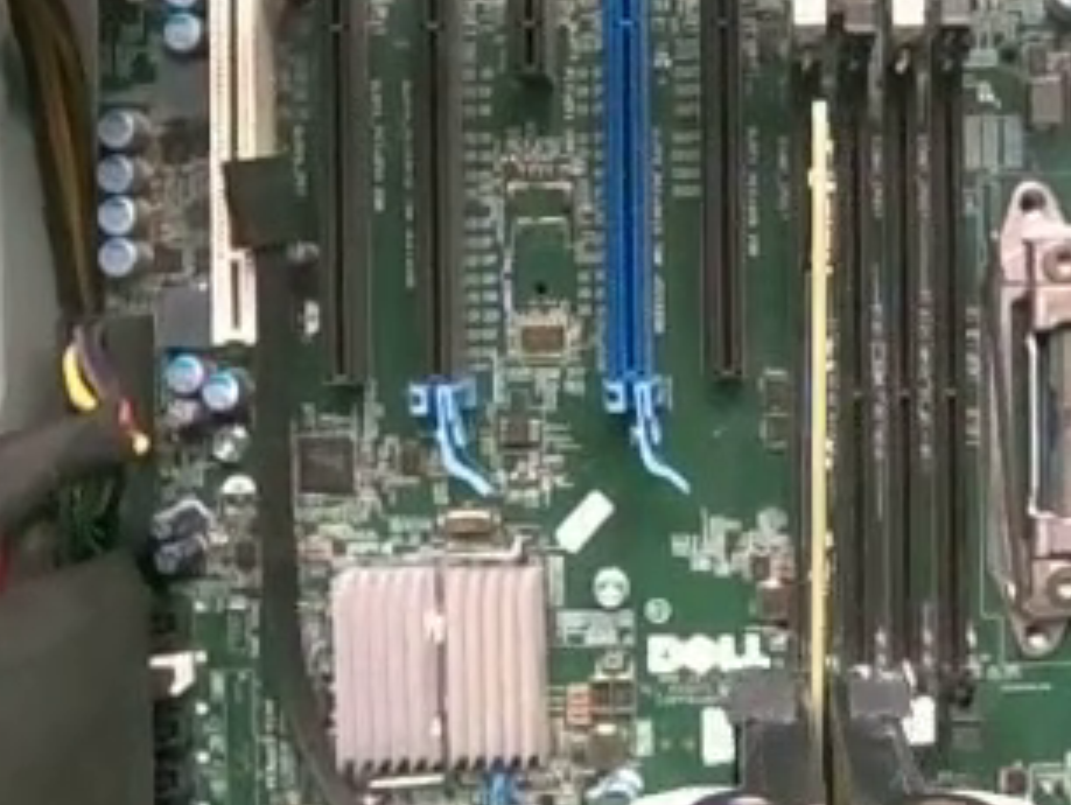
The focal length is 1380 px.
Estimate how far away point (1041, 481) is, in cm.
29.6
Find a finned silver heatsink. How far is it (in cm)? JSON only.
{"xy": [435, 645], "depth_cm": 29.0}
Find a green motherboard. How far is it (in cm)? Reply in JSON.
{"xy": [957, 8], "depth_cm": 28.1}
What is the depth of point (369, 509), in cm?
29.8
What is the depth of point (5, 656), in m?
0.221
